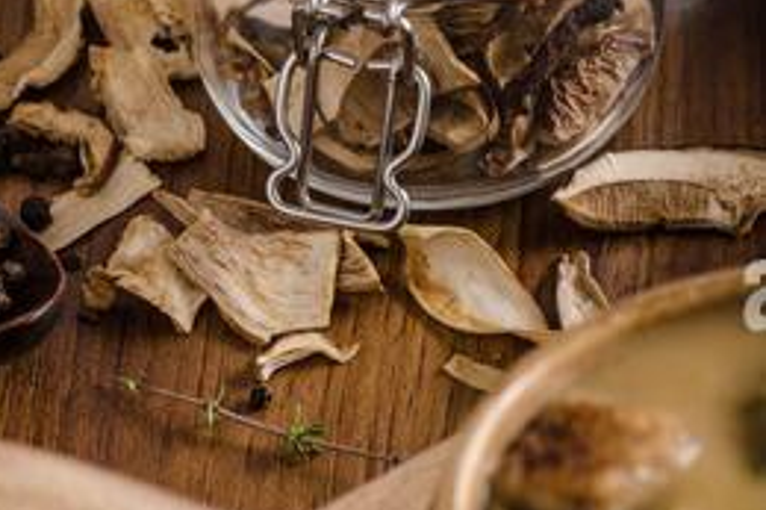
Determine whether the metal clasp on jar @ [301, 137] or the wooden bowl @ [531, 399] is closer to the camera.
the wooden bowl
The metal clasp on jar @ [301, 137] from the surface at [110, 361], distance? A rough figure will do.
55 millimetres
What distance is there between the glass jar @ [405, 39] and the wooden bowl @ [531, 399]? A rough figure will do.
126 millimetres
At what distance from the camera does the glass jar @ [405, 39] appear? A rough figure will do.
726 millimetres
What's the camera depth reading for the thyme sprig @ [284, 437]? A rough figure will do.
722 millimetres
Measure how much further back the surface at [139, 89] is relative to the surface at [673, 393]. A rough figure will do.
158 millimetres
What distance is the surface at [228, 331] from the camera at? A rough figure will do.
743 millimetres
